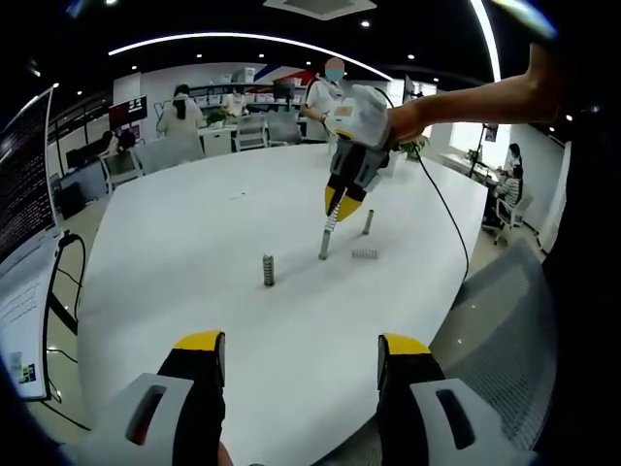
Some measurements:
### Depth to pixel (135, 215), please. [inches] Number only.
18.3

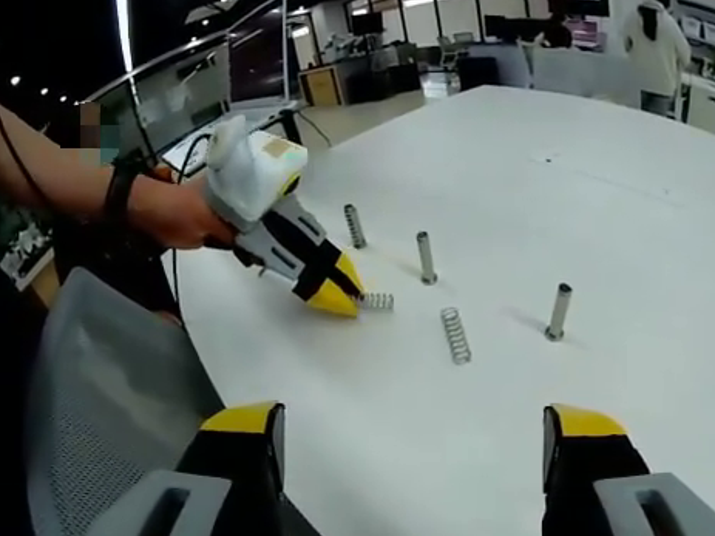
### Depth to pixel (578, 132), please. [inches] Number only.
21.7

